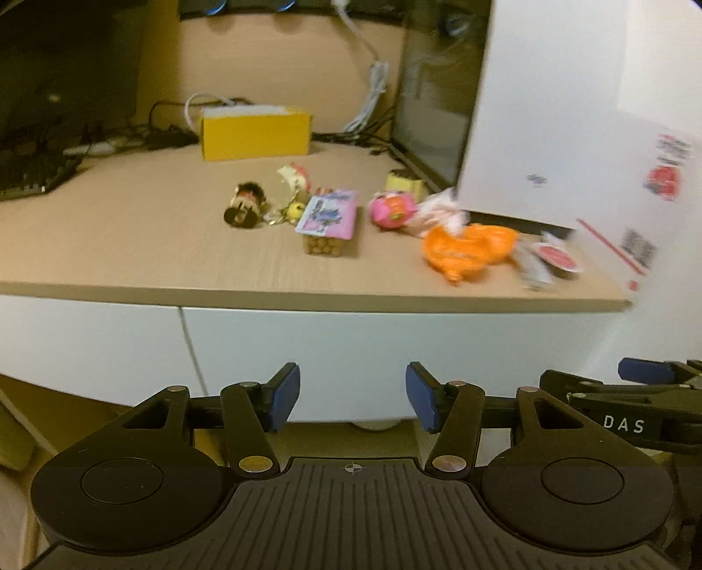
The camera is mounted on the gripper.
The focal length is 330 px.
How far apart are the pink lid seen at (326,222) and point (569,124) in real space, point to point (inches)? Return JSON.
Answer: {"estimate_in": 12.5}
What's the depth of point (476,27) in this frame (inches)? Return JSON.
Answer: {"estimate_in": 10.2}
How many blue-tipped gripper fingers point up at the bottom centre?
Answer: There are two blue-tipped fingers.
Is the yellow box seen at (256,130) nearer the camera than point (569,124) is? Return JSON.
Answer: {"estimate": false}
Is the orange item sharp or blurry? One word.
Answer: Blurry
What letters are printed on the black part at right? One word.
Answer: DAS
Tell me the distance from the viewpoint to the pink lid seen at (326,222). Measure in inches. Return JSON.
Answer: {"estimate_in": 10.7}
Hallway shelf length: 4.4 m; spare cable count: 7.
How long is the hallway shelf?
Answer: The hallway shelf is 4.4 m long.
